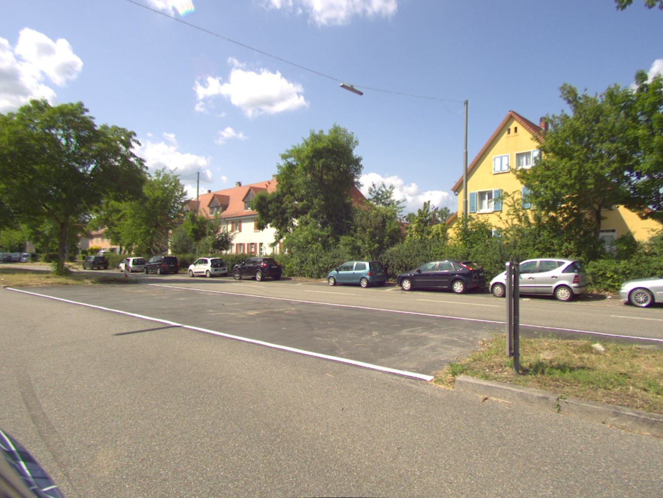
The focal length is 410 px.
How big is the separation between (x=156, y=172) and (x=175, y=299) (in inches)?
1516

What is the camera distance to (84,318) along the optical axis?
9.45 metres

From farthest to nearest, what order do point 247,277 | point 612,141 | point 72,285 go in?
point 247,277
point 72,285
point 612,141

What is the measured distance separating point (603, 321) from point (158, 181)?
46355 millimetres

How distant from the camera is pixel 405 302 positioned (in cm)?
1385

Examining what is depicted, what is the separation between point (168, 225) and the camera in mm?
46975

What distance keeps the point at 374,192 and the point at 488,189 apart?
857 cm

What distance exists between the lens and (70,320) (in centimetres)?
920

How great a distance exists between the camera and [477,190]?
29486mm

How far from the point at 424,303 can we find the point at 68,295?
13006 mm

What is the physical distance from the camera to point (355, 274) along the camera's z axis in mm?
22249

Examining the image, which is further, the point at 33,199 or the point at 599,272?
the point at 33,199

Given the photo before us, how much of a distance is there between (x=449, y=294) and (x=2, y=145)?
23826 mm

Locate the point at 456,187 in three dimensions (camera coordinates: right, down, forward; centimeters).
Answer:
(929, -444, 3053)

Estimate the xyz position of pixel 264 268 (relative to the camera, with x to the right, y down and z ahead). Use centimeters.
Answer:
(-441, 125, 2753)

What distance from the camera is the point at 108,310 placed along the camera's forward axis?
11.0m

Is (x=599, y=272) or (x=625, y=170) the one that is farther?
(x=625, y=170)

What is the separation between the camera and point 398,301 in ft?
47.1

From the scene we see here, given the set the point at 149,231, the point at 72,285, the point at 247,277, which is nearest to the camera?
the point at 72,285

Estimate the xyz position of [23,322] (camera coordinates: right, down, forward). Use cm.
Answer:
(-662, 154, 910)

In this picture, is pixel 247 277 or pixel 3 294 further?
pixel 247 277

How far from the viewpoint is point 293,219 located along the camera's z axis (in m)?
30.8

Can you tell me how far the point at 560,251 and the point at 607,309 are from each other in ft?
18.1
